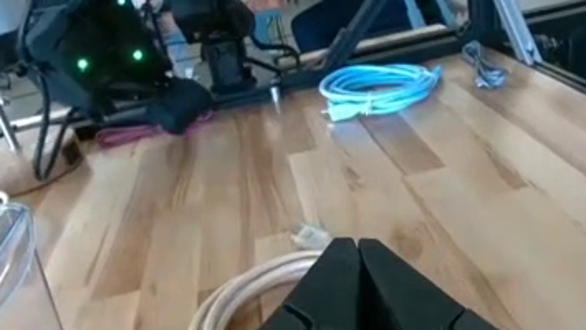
farther object (the spot at <520, 123> | the spot at <509, 262>) = spot at <520, 123>
the spot at <308, 282> depth (from camera) (cm) = 8.4
the spot at <547, 193> distance from viewpoint (cm) = 40.3
depth at the spot at <454, 38> (cm) = 77.2
